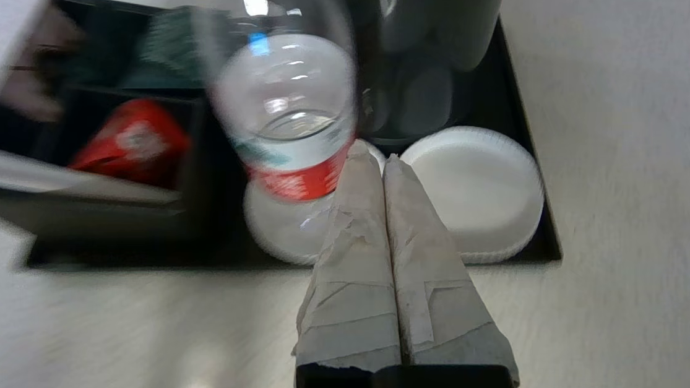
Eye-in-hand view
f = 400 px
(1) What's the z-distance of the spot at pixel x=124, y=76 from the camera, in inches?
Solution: 10.8 in.
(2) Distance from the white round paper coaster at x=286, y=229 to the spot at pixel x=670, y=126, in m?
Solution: 0.296 m.
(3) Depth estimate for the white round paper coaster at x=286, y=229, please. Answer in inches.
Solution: 10.3 in.
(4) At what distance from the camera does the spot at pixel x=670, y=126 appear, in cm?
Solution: 29.7 cm.
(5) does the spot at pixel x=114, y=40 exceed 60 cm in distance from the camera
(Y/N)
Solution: N.
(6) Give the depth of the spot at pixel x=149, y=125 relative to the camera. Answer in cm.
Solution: 25.9 cm.
